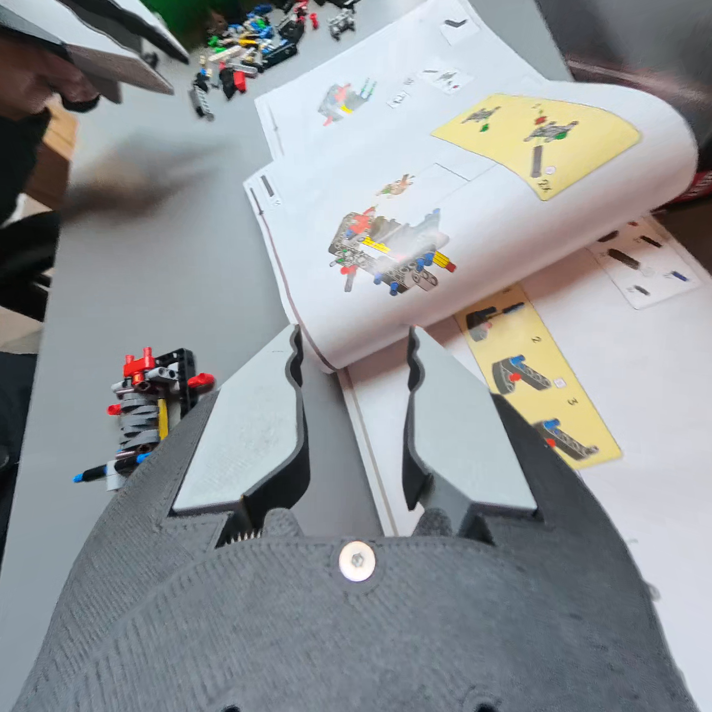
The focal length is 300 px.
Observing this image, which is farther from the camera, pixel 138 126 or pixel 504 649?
pixel 138 126

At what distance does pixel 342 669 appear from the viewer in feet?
0.13

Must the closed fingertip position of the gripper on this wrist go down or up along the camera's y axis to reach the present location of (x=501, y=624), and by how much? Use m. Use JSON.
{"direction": "down", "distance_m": 0.053}

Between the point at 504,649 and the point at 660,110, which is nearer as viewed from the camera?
the point at 504,649

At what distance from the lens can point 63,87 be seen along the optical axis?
269mm

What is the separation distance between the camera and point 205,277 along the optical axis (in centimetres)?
24.7

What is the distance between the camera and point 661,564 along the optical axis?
12.2 cm

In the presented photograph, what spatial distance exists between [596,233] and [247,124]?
310 mm

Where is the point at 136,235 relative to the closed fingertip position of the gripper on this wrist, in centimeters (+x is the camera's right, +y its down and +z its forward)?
(-21.1, -10.2, 13.5)

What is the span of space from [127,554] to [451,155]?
8.61 inches

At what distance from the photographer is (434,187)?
0.17 meters

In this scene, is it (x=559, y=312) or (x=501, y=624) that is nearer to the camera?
(x=501, y=624)

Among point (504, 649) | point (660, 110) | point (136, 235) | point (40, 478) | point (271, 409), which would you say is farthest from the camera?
point (136, 235)

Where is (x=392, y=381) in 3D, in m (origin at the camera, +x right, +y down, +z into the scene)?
(0.021, 0.015, 0.175)

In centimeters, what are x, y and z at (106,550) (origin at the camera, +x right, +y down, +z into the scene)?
(-4.5, 3.5, 5.4)

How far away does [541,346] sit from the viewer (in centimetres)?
15.7

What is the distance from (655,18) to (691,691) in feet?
0.93

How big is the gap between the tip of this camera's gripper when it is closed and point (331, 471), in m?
0.09

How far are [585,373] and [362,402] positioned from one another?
11.5 centimetres

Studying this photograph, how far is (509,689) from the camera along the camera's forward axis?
0.04m

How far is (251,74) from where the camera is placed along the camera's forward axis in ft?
1.00

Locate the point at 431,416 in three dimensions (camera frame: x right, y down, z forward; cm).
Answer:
(2.1, 1.7, 8.4)

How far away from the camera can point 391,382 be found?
0.17 meters

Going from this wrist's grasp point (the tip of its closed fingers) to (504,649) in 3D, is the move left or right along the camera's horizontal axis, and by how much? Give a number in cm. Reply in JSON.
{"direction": "right", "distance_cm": 2.1}

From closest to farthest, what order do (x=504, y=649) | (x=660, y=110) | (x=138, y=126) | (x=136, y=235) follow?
(x=504, y=649), (x=660, y=110), (x=136, y=235), (x=138, y=126)

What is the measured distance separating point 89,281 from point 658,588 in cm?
44.6

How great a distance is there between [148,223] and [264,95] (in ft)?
0.55
